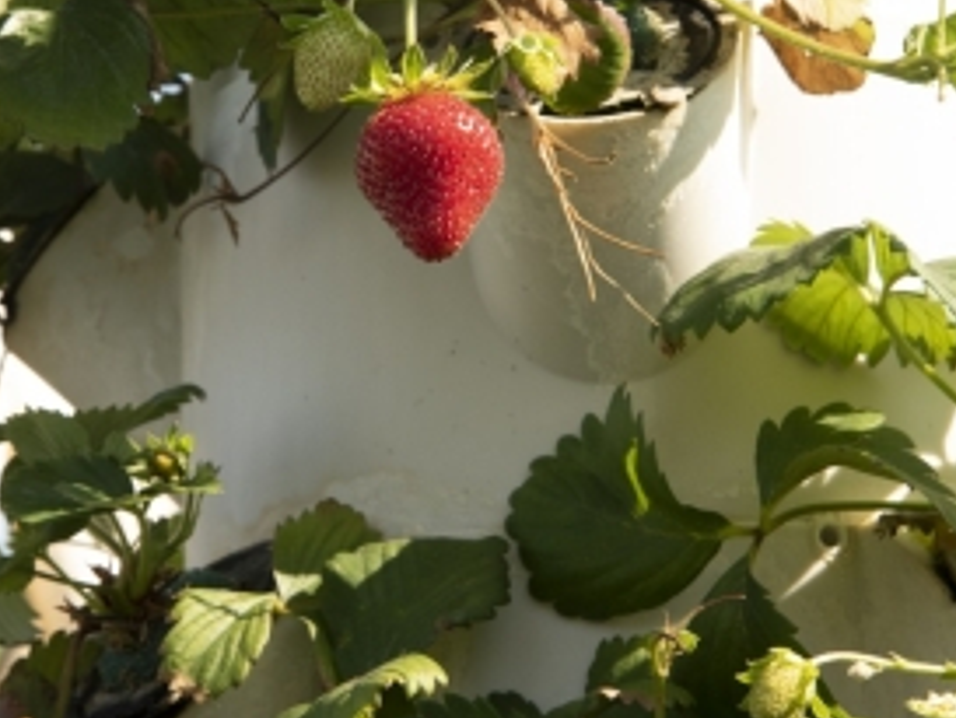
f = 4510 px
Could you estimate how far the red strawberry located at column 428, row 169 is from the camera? 906 mm.
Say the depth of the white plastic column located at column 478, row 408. 1021 mm.
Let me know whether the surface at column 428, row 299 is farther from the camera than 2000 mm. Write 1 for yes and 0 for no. 0
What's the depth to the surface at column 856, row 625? 1002 mm.
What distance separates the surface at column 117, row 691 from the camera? 1035 mm.
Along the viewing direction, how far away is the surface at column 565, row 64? 945 mm.
